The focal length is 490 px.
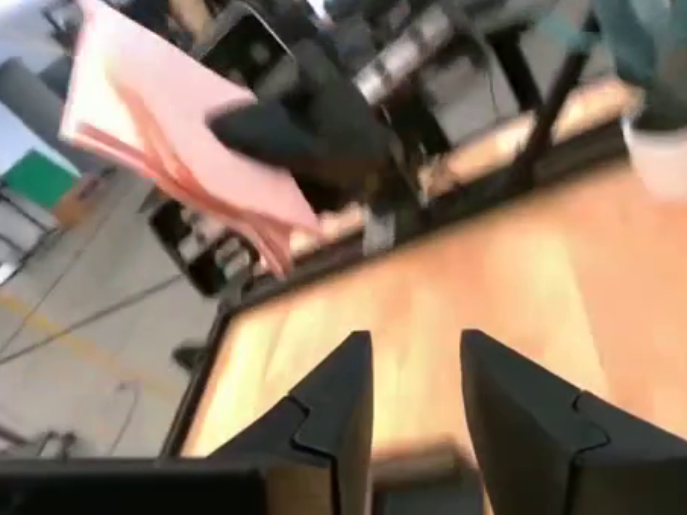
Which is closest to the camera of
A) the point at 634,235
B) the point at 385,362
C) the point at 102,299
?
the point at 634,235

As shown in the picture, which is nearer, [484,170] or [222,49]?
[222,49]

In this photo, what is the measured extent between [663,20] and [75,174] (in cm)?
626.4

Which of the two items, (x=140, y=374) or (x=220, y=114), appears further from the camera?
(x=140, y=374)

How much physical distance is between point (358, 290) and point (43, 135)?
5832mm

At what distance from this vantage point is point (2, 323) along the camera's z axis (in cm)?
528.0

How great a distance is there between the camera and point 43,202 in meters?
5.624

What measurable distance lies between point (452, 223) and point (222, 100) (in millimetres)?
500

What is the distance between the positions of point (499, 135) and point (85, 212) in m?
6.182

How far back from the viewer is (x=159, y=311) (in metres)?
3.349

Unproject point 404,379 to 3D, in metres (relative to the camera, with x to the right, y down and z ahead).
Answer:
(0.065, 0.130, 0.519)

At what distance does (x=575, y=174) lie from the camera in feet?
1.866

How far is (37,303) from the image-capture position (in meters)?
5.135

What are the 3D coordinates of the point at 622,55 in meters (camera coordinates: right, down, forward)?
(0.230, -0.167, 0.392)

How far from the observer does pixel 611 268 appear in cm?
45.9

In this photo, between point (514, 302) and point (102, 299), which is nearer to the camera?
point (514, 302)

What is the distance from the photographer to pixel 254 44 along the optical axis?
24.5 centimetres

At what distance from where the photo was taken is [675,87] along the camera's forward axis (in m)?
0.393

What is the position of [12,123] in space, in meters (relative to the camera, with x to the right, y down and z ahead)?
(-3.432, -1.394, 5.240)

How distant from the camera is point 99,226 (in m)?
5.766

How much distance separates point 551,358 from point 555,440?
411 mm

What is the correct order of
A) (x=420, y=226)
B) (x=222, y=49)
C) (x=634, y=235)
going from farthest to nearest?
(x=420, y=226) → (x=634, y=235) → (x=222, y=49)

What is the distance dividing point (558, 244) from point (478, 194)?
14.1 centimetres
